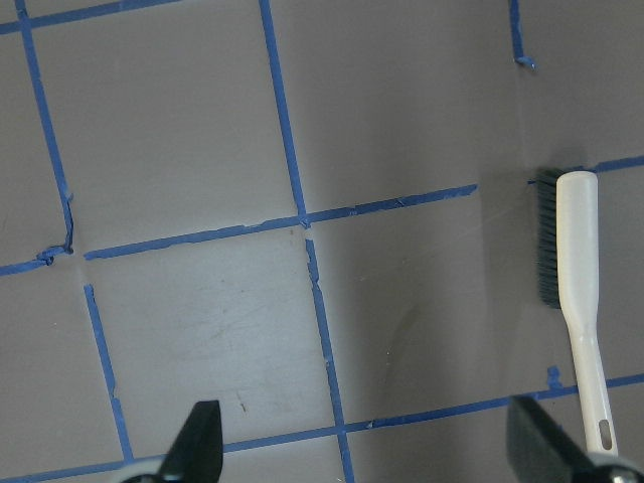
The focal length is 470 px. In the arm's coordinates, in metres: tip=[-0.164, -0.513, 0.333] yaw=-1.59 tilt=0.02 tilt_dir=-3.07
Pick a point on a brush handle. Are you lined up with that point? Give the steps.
Brush handle: pixel (578, 246)
Where the gripper would land: (336, 257)
Error right in the picture ≈ 0.236 m
Error up in the picture ≈ 0.015 m
Picture right, in the arm's axes = (cos(yaw), sin(yaw)) = (cos(-1.59), sin(-1.59)) = (-0.019, -1.000)
Picture up, in the arm's axes = (-sin(yaw), cos(yaw)) = (1.000, -0.019)
Move = error right × picture right + error up × picture up = 0.236 × (-0.019, -1.000) + 0.015 × (1.000, -0.019) = (0.011, -0.236) m
Target = tip + move = (-0.164, -0.513) + (0.011, -0.236) = (-0.153, -0.749) m
Length of the move = √(0.011² + (-0.236)²) = 0.236 m
Lined up (within 0.02 m)? 0.236 ≥ 0.02, so no
